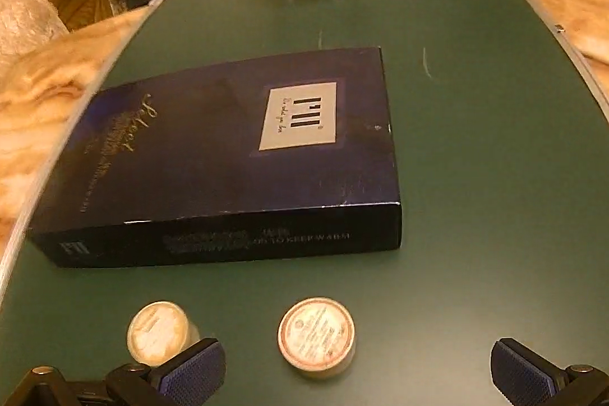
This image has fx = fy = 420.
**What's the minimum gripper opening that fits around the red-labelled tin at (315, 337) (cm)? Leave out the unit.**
4.2

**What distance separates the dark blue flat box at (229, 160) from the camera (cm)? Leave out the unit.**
25.1

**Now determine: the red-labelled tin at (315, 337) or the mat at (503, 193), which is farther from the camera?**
mat

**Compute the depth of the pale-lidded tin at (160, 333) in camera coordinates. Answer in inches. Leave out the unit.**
8.5

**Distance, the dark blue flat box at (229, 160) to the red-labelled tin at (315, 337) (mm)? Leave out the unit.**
123

